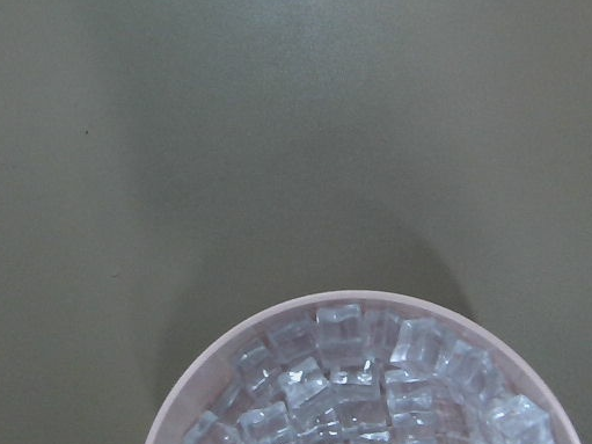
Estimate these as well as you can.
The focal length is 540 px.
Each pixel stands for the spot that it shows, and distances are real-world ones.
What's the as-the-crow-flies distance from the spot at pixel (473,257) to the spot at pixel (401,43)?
Roughly 5.6 inches in a straight line.

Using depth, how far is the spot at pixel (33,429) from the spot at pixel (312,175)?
They're about 9.6 inches apart.

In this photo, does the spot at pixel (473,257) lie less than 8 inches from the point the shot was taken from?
No.

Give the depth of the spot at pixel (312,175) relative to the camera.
Looks like 13.4 inches.

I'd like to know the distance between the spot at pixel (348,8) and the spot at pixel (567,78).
That's roughly 5.6 inches.

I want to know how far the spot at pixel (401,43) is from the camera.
13.2 inches or so.

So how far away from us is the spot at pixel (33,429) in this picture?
The camera is 14.0 inches from the spot at pixel (33,429).

